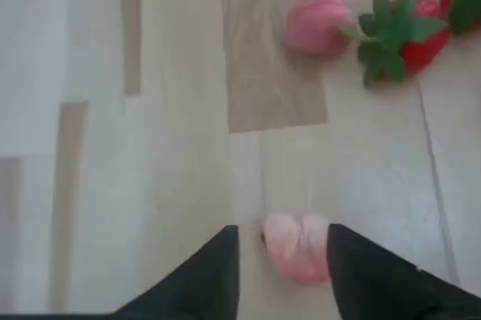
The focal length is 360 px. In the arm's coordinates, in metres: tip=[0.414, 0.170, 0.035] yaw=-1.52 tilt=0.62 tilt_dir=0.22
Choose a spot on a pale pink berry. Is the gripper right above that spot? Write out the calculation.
Pale pink berry: at (297, 247)
Spot straight below the gripper: (287, 243)
Offset right in the image ≈ 0.004 m
Offset up in the image ≈ -0.001 m
Image right, in the arm's axes = (cos(yaw), sin(yaw)) = (cos(-1.52), sin(-1.52)) = (0.051, -0.999)
Image up, in the arm's axes = (-sin(yaw), cos(yaw)) = (0.999, 0.051)
Move = offset right * image right + offset up * image up = 0.004 * (0.051, -0.999) + (-0.001) * (0.999, 0.051) = (-0.001, -0.004) m
New position = tip + move = (0.414, 0.170) + (-0.001, -0.004) = (0.413, 0.166) m
Length of the move = sqrt((-0.001)^2 + (-0.004)^2) = 0.004 m
Lined up (within 0.02 m)? 0.004 < 0.02, so yes
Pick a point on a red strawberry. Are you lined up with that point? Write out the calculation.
Red strawberry: at (412, 40)
Spot straight below the gripper: (287, 243)
Offset right in the image ≈ 0.052 m
Offset up in the image ≈ 0.079 m
Image right, in the arm's axes = (cos(yaw), sin(yaw)) = (cos(-1.52), sin(-1.52)) = (0.051, -0.999)
Image up, in the arm's axes = (-sin(yaw), cos(yaw)) = (0.999, 0.051)
Move = offset right * image right + offset up * image up = 0.052 * (0.051, -0.999) + 0.079 * (0.999, 0.051) = (0.082, -0.048) m
New position = tip + move = (0.414, 0.170) + (0.082, -0.048) = (0.496, 0.122) m
Length of the move = sqrt(0.082^2 + (-0.048)^2) = 0.095 m
Lined up (within 0.02 m)? 0.095 >= 0.02, so no
